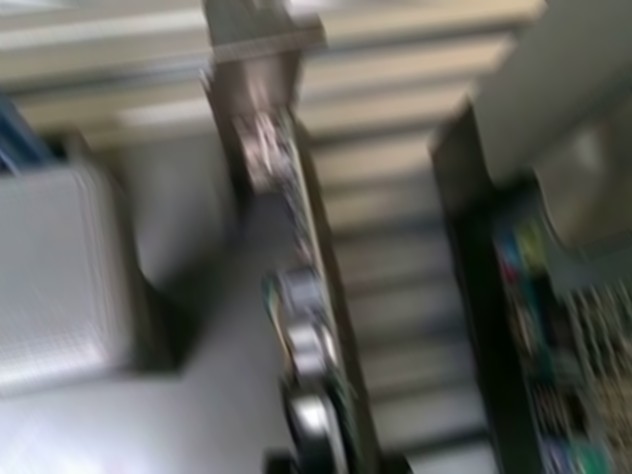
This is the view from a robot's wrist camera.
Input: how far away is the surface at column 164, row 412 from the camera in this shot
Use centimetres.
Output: 20
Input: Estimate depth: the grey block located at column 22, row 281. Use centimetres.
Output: 7
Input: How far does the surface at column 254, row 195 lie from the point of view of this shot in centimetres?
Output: 23
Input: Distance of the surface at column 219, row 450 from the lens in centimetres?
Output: 20
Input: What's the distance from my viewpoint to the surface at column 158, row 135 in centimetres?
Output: 23
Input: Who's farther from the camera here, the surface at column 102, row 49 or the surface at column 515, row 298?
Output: surface at column 102, row 49
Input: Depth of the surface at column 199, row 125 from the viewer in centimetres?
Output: 23
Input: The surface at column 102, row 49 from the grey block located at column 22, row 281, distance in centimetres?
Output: 19
